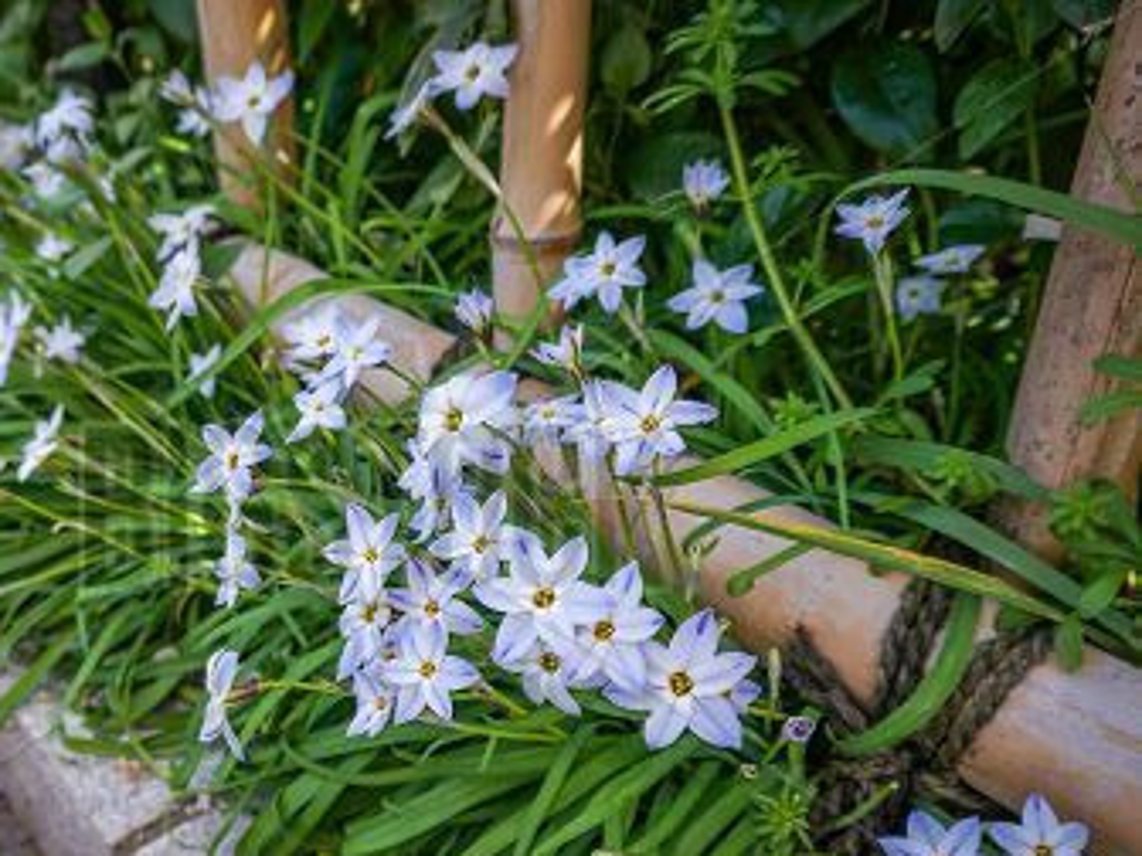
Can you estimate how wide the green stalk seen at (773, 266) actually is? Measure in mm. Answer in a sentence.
The real-world width of the green stalk seen at (773, 266) is close to 5 mm.

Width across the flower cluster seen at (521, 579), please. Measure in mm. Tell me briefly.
The flower cluster seen at (521, 579) is roughly 107 mm across.

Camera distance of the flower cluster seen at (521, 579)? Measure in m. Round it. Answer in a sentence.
Seen from the camera, the flower cluster seen at (521, 579) lies at a depth of 0.48 m.

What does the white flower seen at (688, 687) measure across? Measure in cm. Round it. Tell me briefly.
The white flower seen at (688, 687) measures 4 cm across.

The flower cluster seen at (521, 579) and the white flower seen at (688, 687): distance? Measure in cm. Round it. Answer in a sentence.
From the flower cluster seen at (521, 579) to the white flower seen at (688, 687) it is 5 cm.

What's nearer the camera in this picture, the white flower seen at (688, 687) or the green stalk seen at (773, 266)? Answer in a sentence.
Depth-wise, of the white flower seen at (688, 687) and the green stalk seen at (773, 266), the nearer is the white flower.

